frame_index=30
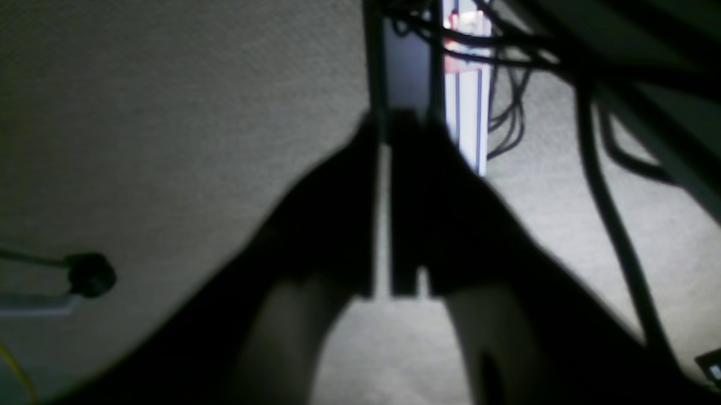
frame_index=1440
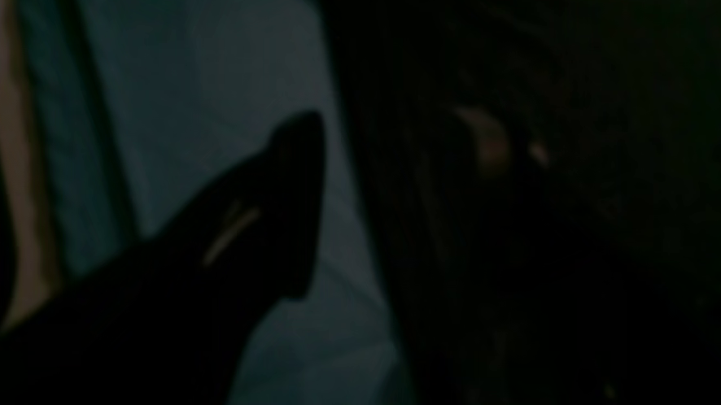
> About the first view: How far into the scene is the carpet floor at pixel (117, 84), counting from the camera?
24.7 inches from the camera.
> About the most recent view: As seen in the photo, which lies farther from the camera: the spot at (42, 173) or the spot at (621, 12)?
The spot at (621, 12) is the farther one.
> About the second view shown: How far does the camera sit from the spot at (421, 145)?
Its depth is about 8.3 inches.
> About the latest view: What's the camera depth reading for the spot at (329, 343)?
7.9 inches or so.
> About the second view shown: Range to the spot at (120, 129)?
Roughly 7.3 inches from the viewpoint.
